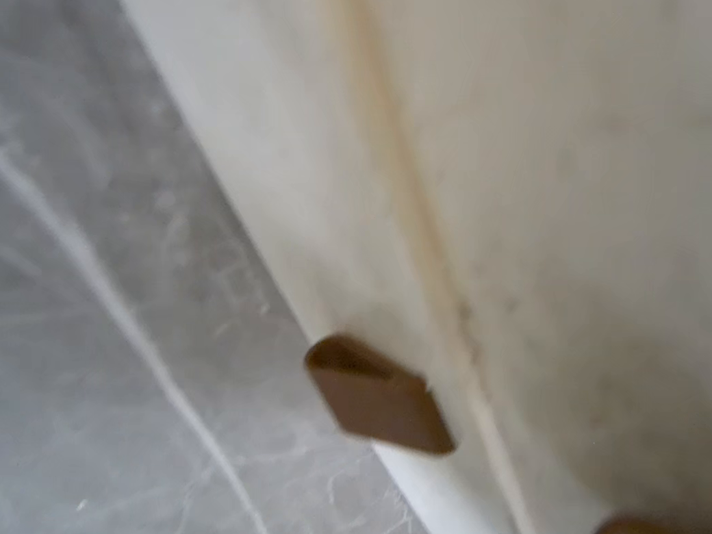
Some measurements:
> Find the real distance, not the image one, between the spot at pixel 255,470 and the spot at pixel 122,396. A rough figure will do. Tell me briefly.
~4 centimeters
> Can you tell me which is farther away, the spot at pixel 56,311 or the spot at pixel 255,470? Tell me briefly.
The spot at pixel 255,470 is more distant.
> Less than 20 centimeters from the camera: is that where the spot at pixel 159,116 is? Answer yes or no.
Yes
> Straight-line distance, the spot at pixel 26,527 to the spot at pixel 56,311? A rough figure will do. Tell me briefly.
Around 5 centimeters.
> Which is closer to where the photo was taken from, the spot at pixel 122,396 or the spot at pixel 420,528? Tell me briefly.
the spot at pixel 122,396
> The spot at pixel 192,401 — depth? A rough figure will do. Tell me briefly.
Around 13 centimeters.
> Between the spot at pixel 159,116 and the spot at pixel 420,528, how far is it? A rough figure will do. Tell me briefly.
17 centimeters or so.
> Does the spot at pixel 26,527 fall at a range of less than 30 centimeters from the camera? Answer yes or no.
Yes
